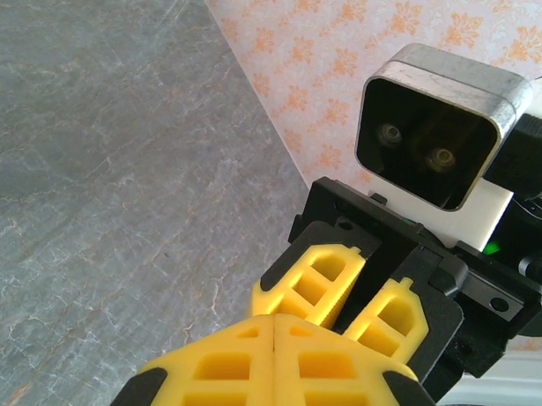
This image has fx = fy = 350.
Next: depth of the surface at (39, 40) minus depth of the surface at (448, 116). Reply in plain English. Roughly 30.2 cm.
nearer the camera? the surface at (179, 136) or the surface at (393, 286)
Reply in plain English. That would be the surface at (393, 286).
For this photo, is the surface at (263, 185) or the surface at (68, 232) closer to the camera? Reply in plain English. The surface at (68, 232) is nearer the lens.
At what distance from the camera does the surface at (152, 113) appear? Reply in plain English. It's 48.5 cm away.
